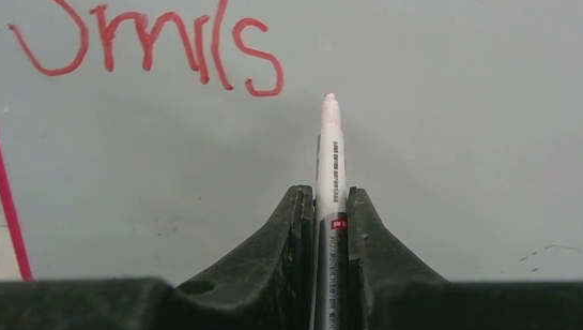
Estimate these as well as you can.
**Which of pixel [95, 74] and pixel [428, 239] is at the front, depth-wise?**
pixel [95, 74]

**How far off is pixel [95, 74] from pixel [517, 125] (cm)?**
21 centimeters

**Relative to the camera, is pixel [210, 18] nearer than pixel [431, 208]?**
yes

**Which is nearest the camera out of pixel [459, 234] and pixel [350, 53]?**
pixel [350, 53]

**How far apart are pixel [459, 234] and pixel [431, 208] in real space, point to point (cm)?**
3 centimeters

